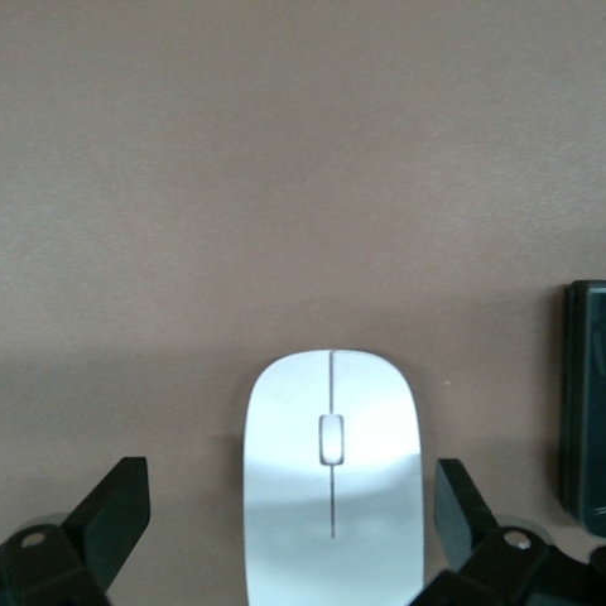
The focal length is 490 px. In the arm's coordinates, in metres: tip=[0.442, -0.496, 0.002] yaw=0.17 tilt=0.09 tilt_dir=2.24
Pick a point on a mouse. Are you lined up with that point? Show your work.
Mouse: pixel (332, 467)
Going straight down, the gripper lands at: (292, 493)
Error right in the image ≈ 0.013 m
Error up in the image ≈ 0.013 m
Image right, in the arm's axes = (cos(yaw), sin(yaw)) = (cos(0.17), sin(0.17)) = (0.986, 0.169)
Image up, in the arm's axes = (-sin(yaw), cos(yaw)) = (-0.169, 0.986)
Move = error right × image right + error up × image up = 0.013 × (0.986, 0.169) + 0.013 × (-0.169, 0.986) = (0.011, 0.015) m
Goal = tip + move = (0.442, -0.496) + (0.011, 0.015) = (0.453, -0.481) m
Length of the move = √(0.011² + 0.015²) = 0.019 m
Lined up (within 0.02 m)? 0.019 < 0.02, so yes
